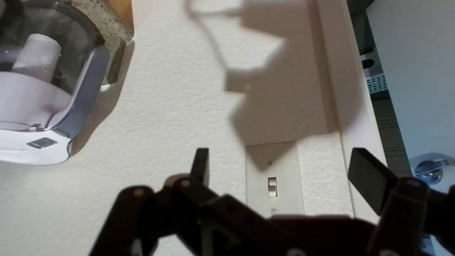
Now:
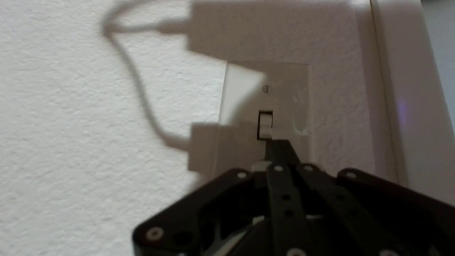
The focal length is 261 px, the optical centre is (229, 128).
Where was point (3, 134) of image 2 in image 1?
hidden
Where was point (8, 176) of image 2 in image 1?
hidden
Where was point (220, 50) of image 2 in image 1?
[240, 138]
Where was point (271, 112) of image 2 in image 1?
[275, 177]
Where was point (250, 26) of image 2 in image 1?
[256, 118]
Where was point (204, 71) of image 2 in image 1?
[233, 154]
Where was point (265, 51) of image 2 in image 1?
[267, 135]
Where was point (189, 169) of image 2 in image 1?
hidden
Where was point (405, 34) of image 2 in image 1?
[352, 113]
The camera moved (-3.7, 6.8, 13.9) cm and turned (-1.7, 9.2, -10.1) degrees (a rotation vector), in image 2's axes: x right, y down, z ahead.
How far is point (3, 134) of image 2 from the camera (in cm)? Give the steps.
In image 1: hidden, so can't triangulate
Estimated depth ≈ 20.8 cm
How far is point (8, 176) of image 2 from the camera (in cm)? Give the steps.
In image 1: hidden, so can't triangulate
Estimated depth ≈ 19.2 cm
